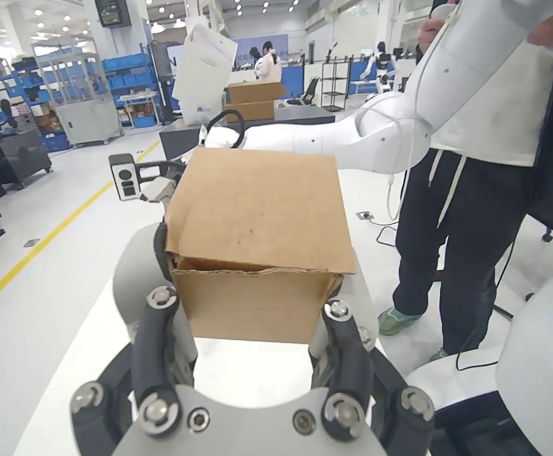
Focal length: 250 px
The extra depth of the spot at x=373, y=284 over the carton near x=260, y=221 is 141.3 centimetres.
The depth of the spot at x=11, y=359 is 103.3 centimetres.
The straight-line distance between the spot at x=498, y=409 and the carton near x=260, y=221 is 95.3 centimetres.
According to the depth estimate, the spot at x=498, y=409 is 63.7 centimetres from the camera.
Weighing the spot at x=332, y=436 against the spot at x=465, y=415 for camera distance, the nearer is the spot at x=332, y=436.
